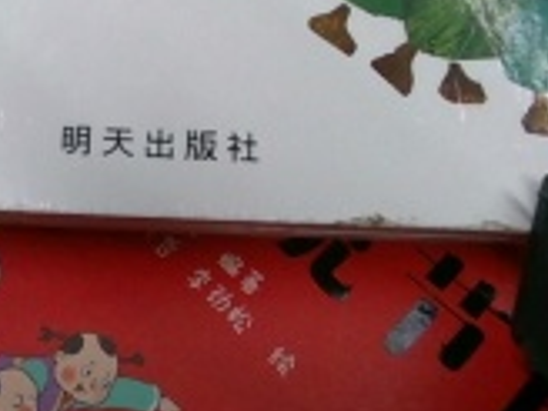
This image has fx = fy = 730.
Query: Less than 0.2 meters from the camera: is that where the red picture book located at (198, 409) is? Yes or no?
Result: yes
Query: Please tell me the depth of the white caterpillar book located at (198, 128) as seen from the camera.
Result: I'd estimate 0.083 meters.
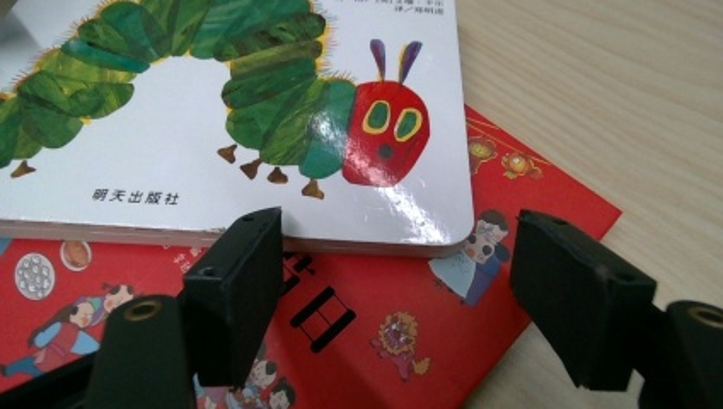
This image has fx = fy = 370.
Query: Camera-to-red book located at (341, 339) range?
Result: Around 0.100 meters.
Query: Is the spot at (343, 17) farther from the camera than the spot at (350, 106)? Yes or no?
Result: yes
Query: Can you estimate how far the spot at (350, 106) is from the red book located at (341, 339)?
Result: 0.066 meters or so.
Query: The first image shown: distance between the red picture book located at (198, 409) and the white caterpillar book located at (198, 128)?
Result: Straight line: 0.035 meters.
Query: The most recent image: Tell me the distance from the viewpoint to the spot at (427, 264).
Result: 0.109 meters or so.
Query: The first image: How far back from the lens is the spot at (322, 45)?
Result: Estimated at 0.089 meters.
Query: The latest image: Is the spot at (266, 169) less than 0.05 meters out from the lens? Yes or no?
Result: no
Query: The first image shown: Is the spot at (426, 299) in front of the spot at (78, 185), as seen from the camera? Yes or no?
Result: no
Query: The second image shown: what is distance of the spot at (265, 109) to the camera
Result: About 0.122 meters.
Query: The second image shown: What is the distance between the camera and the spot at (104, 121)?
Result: About 0.120 meters from the camera.
